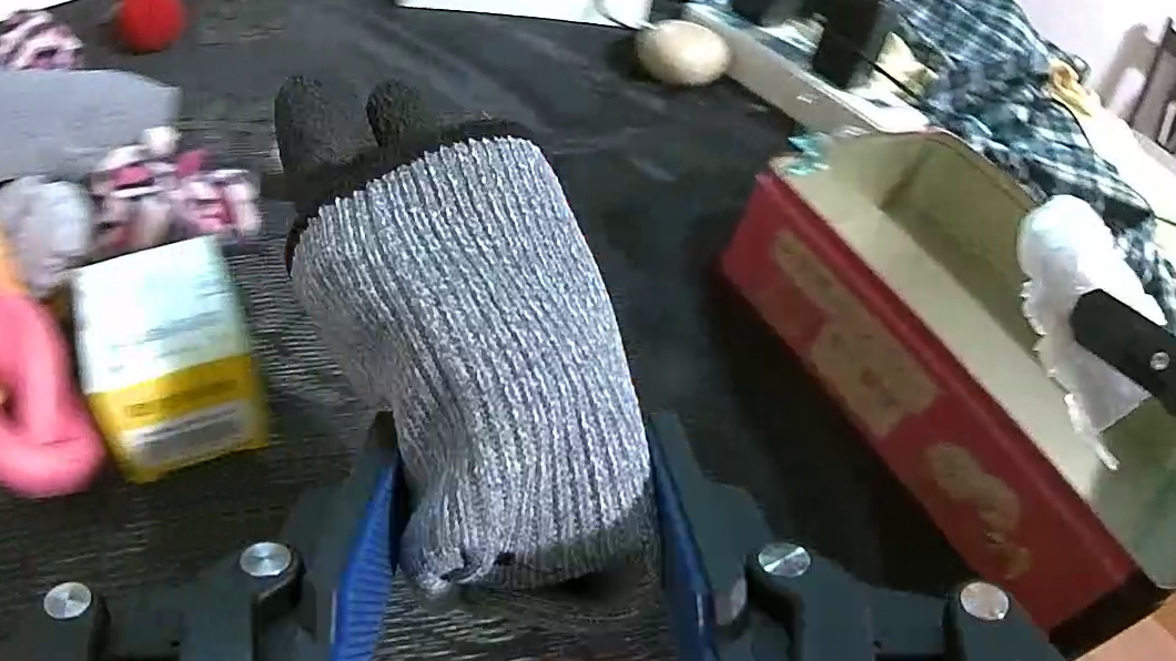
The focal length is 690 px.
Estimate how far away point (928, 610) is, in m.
0.07
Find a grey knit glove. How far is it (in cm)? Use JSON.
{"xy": [463, 338], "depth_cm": 10.1}
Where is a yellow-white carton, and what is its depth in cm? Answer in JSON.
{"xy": [174, 349], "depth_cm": 16.1}
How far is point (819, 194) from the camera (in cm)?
31.2
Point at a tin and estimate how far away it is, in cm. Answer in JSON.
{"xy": [906, 360], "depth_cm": 21.2}
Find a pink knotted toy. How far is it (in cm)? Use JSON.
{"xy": [8, 383], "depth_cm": 15.3}
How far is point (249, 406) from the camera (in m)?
0.18
